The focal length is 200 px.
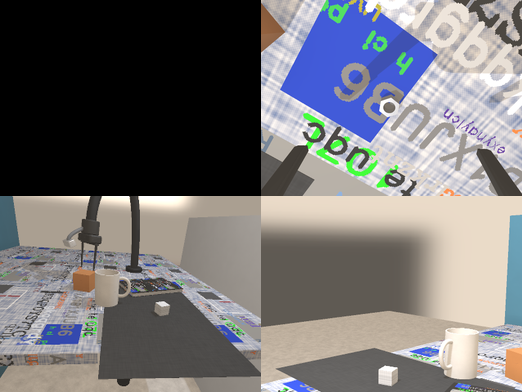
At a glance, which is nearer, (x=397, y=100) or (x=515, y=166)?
(x=397, y=100)

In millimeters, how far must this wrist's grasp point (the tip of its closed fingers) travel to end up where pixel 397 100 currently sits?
37

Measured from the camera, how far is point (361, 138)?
15.5 centimetres

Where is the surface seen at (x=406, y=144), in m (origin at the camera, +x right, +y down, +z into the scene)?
(0.011, 0.036, 0.156)

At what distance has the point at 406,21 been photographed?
4.92 inches

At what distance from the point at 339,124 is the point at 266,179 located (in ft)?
0.28

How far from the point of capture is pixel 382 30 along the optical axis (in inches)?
5.00

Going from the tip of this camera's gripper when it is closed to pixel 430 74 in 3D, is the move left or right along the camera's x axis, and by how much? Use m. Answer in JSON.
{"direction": "right", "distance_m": 0.026}

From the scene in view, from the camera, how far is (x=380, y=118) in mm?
149

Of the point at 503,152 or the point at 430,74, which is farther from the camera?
the point at 503,152

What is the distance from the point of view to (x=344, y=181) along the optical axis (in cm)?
17.0

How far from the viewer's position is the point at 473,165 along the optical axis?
0.531 feet

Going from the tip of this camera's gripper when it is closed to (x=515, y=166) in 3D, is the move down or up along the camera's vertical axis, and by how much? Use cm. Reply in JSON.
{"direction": "down", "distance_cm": 2.6}

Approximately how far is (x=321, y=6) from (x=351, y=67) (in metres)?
0.04

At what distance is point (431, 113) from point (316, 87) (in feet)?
0.27

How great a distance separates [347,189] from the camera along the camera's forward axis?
0.17 m

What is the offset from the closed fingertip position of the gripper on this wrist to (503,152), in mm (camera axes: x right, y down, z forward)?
(87, 13, 42)

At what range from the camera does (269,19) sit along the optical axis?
12.0 centimetres

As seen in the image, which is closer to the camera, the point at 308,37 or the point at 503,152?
the point at 308,37

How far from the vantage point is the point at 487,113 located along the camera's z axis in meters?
0.15

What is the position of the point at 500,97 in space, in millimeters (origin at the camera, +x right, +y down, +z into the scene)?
(76, -1, 141)

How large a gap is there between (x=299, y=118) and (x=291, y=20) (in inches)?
2.68

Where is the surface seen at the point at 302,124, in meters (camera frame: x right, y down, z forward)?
(-0.067, 0.020, 0.152)

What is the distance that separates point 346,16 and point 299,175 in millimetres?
131

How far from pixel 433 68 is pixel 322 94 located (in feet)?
0.26
